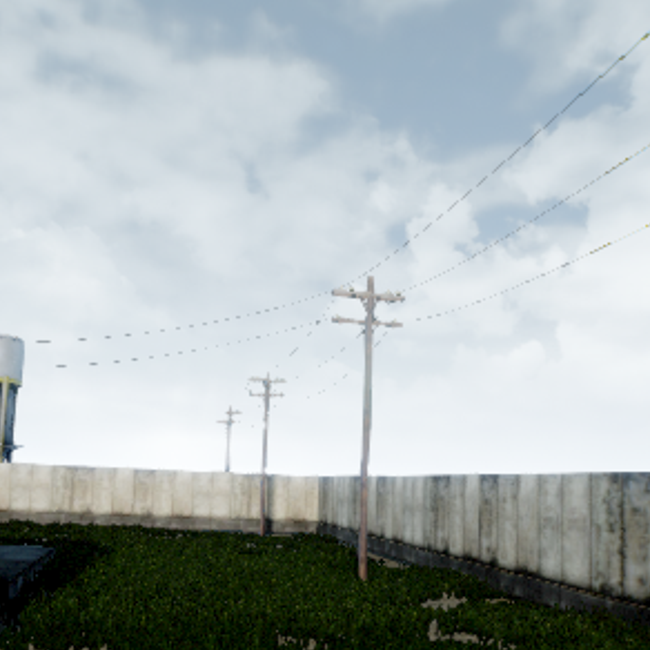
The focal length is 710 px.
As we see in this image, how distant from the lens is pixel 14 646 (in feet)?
38.9

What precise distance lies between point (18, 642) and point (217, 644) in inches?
142

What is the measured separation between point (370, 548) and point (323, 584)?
579 inches

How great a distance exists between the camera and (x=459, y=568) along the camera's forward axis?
922 inches

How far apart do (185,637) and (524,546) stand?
39.1ft

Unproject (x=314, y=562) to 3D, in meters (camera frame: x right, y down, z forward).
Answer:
(-0.45, 9.21, 26.59)

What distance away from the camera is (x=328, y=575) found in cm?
2118

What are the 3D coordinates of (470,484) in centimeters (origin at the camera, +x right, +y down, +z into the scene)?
(496, 560, 2454)

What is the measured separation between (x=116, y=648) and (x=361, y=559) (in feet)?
36.2

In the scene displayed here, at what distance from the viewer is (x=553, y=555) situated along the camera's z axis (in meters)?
19.3

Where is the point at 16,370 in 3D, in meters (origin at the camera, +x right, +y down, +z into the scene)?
(-21.93, 3.34, 48.94)

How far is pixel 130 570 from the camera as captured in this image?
20.8m

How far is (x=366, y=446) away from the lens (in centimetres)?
2227

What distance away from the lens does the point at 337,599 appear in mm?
17343

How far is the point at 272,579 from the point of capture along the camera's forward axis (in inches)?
796

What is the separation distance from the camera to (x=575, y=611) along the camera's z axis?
54.8ft
